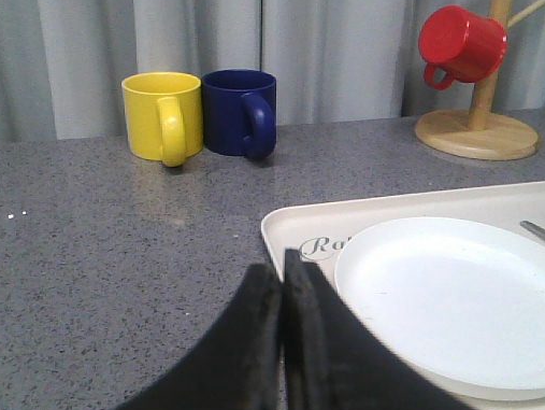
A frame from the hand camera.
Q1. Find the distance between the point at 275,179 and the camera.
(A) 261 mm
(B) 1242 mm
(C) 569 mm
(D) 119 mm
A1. C

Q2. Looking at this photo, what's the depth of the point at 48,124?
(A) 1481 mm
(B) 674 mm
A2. B

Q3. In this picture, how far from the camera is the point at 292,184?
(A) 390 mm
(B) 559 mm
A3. B

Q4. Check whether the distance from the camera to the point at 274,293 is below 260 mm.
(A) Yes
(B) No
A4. A

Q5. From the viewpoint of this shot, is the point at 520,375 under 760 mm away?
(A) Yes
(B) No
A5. A

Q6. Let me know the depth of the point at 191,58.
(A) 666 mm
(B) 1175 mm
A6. A

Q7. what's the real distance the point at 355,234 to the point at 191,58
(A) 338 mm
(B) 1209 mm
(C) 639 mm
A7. A

